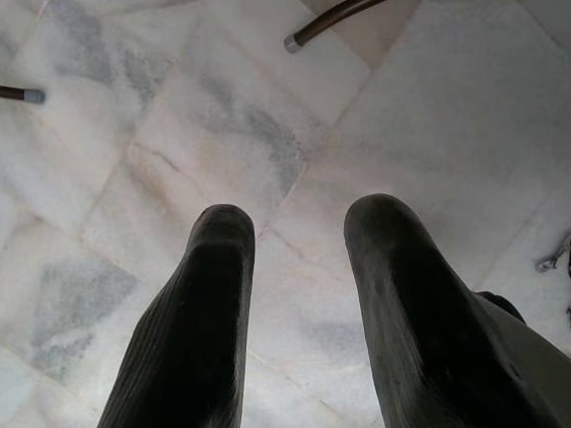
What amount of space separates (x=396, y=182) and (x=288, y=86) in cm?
23.1

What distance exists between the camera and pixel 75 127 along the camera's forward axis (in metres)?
0.715

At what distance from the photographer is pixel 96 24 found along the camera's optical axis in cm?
70.4

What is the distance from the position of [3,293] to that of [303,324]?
1.843 ft

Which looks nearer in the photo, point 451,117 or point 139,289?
point 451,117

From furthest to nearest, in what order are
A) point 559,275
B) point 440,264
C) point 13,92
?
point 13,92
point 559,275
point 440,264

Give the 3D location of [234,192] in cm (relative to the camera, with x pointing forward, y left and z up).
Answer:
(68.0, 8.5, 3.6)

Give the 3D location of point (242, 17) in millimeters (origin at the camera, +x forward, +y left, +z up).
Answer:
(667, 71, 325)

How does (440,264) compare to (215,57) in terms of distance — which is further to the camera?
(215,57)

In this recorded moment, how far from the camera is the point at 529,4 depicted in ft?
2.059

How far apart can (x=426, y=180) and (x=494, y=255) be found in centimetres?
15.4

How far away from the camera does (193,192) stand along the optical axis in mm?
690

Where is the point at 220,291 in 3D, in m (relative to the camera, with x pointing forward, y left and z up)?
(0.065, 0.010, -0.012)

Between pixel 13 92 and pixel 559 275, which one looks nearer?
pixel 559 275

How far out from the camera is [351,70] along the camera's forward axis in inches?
25.79

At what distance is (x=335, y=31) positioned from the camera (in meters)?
0.653

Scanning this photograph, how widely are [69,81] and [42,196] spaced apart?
0.213 meters

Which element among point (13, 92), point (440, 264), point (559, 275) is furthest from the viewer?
point (13, 92)

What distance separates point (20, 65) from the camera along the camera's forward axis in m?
0.731

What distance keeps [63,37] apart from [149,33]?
0.168 metres

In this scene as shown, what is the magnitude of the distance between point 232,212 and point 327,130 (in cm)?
58.6

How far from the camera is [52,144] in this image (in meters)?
0.724

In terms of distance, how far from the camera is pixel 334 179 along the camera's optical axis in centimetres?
66.0
